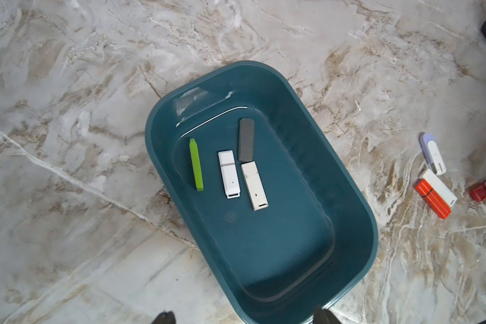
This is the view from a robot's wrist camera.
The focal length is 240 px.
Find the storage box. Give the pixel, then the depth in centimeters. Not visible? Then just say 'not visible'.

(343, 194), 26 centimeters

